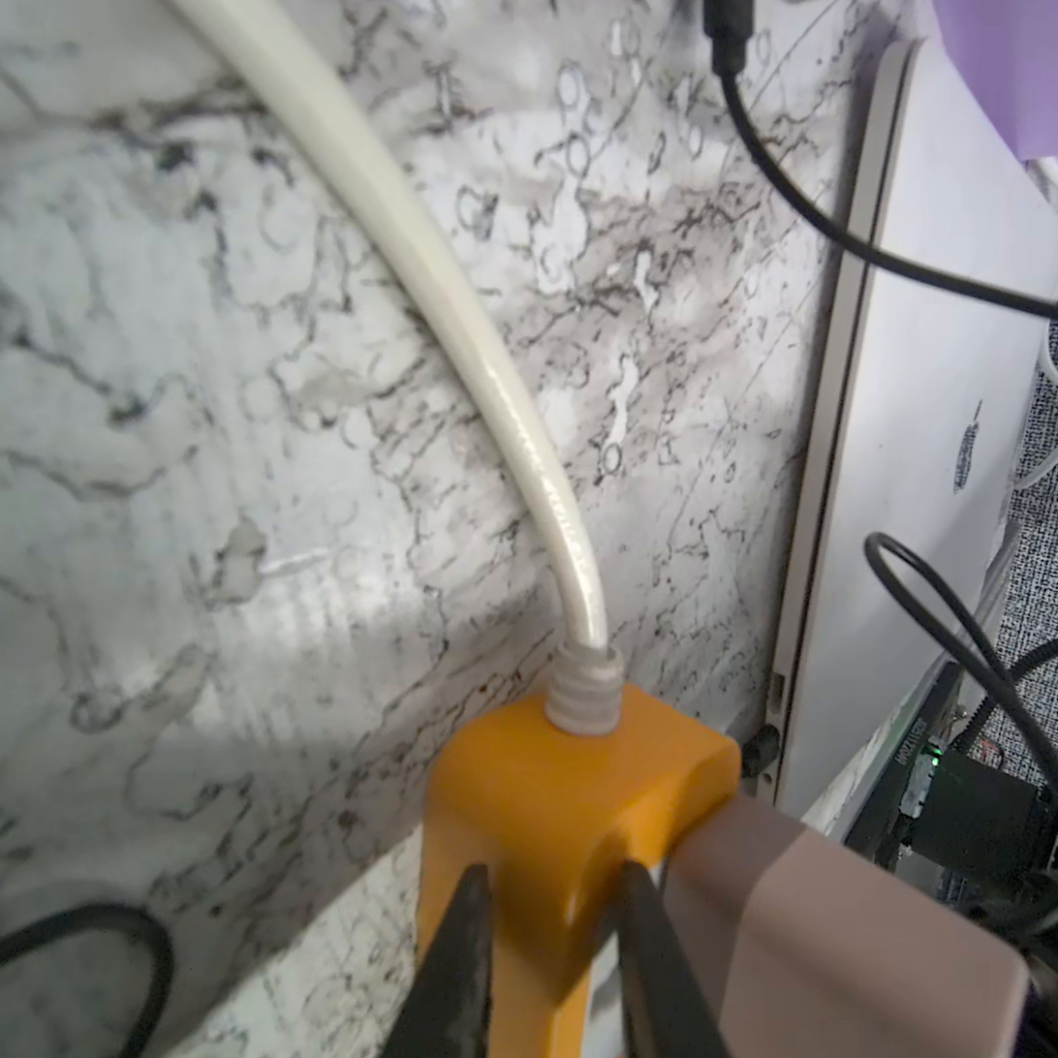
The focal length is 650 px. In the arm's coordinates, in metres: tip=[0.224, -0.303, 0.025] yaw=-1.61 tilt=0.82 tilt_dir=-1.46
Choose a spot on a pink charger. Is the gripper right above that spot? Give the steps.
Pink charger: at (824, 929)
Going straight down, the gripper lands at: (467, 835)
Gap right in the image ≈ 0.021 m
Gap up in the image ≈ 0.003 m
Image right, in the arm's axes = (cos(yaw), sin(yaw)) = (cos(-1.61), sin(-1.61)) = (-0.039, -0.999)
Image up, in the arm's axes = (-sin(yaw), cos(yaw)) = (0.999, -0.039)
Move = gap right × image right + gap up × image up = 0.021 × (-0.039, -0.999) + 0.003 × (0.999, -0.039) = (0.002, -0.021) m
New position = tip + move = (0.224, -0.303) + (0.002, -0.021) = (0.226, -0.324) m
Distance to move = √(0.002² + (-0.021)²) = 0.021 m
Lined up (within 0.02 m)? 0.021 ≥ 0.02, so no
